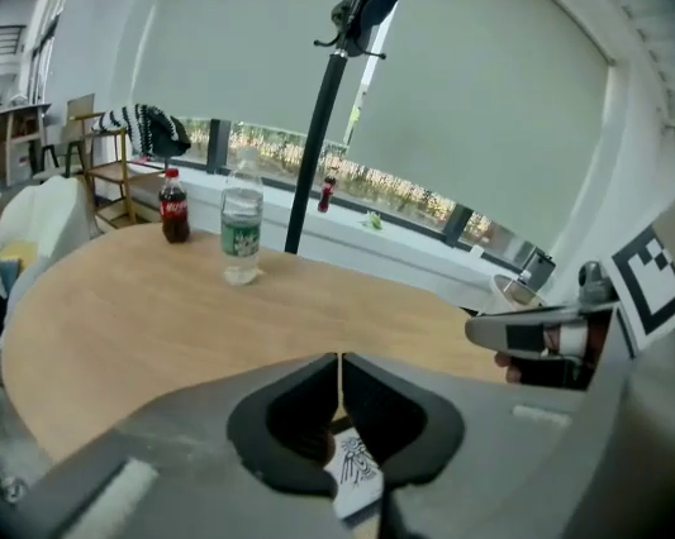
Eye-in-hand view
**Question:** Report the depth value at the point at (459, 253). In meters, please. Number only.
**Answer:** 1.107

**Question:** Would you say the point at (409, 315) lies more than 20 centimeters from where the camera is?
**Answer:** yes

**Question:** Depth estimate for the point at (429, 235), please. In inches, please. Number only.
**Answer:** 46.5

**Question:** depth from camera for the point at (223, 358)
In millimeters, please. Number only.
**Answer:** 202

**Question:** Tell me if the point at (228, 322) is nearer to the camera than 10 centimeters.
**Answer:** no

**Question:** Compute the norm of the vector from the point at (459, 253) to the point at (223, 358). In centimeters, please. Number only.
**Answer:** 130.5

